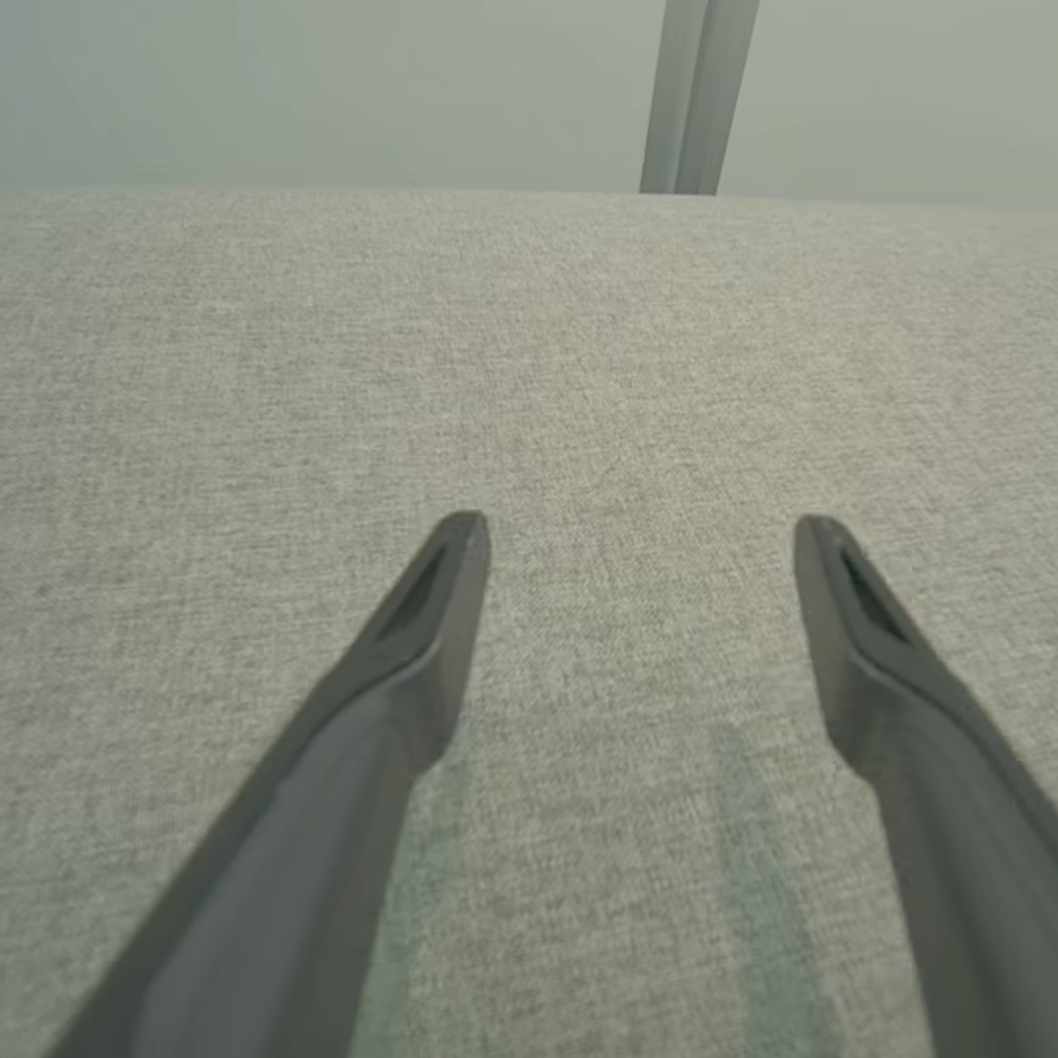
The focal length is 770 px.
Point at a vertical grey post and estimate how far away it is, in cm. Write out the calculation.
Location: (703, 66)
Edge pixels: (658, 65), (741, 81)
Apparent size = √((741 − 658)² + (81 − 65)²) = 85 px
Actual size ≈ 6.9 cm
Depth = focal length × actual size / apparent size = 770 × 6.9 / 85 = 62.5 cm
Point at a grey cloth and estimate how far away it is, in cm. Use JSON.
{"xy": [76, 428], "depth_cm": 16.3}
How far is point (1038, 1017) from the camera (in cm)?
5.2
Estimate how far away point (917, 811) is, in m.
0.07
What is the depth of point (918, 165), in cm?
68.3
